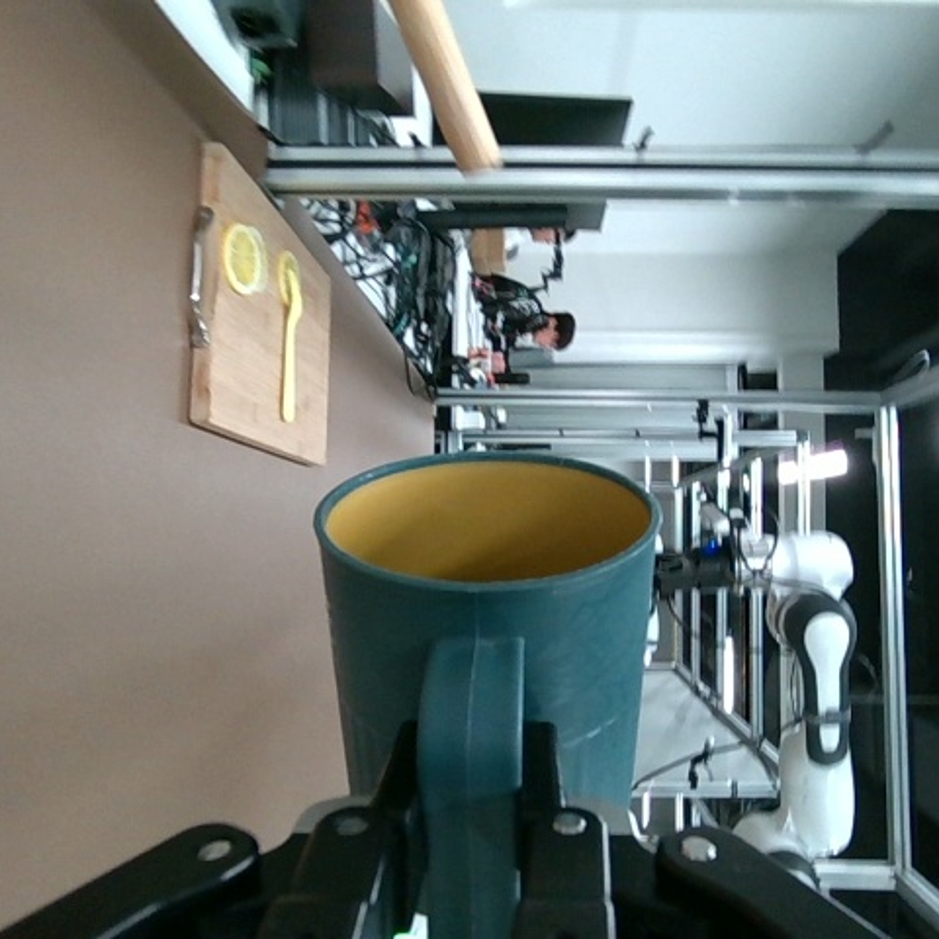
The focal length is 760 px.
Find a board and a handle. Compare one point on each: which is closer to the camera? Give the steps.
Board: pixel (255, 313), depth ≈ 70.9 cm
Handle: pixel (474, 754), depth ≈ 12.1 cm
Comparison: 12.1 < 70.9
Closer: handle
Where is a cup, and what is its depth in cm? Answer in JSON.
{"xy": [486, 589], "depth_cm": 13.8}
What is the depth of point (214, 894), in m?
0.103
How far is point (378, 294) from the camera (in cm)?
130.7
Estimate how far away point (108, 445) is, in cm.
50.1
